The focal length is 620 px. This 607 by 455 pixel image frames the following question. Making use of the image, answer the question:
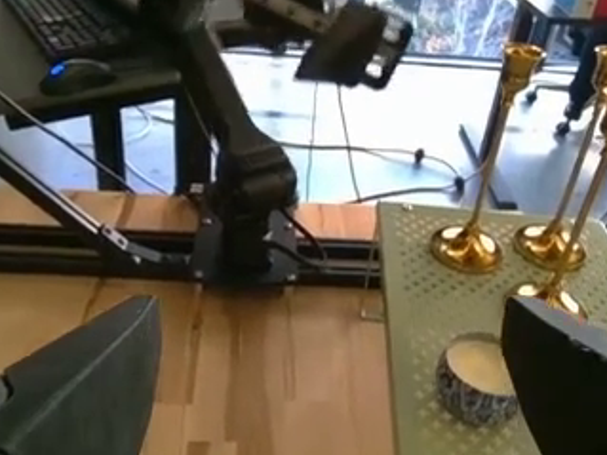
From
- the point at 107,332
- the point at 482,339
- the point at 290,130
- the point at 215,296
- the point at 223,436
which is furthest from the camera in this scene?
the point at 290,130

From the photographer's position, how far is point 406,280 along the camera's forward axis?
1.766 feet

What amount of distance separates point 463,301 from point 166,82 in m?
0.754

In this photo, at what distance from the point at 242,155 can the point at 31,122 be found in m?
0.508

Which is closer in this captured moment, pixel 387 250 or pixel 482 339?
pixel 482 339

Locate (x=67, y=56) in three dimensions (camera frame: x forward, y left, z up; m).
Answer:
(1.080, 0.422, 0.306)

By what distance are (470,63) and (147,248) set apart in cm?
351.8

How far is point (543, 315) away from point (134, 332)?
2.44 inches

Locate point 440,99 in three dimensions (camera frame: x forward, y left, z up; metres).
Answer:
(3.543, -0.783, 0.732)

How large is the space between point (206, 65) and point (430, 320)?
14.39 inches

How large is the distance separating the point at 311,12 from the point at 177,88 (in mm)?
732

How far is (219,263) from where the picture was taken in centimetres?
74.3

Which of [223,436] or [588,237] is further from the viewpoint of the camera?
[588,237]

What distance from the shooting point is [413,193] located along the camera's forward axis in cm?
268.2

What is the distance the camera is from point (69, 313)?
2.229 ft

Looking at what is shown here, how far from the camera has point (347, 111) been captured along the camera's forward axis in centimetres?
331.4

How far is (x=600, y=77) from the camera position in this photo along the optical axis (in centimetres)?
49.6

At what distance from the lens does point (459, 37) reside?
3798mm

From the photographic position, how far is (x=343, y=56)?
1.368 feet

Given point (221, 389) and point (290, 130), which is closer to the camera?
point (221, 389)

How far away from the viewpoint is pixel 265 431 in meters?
0.581

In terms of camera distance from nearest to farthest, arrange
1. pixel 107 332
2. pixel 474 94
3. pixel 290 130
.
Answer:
pixel 107 332 → pixel 290 130 → pixel 474 94

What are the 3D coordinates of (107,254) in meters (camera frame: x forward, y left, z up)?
(0.722, 0.231, -0.031)
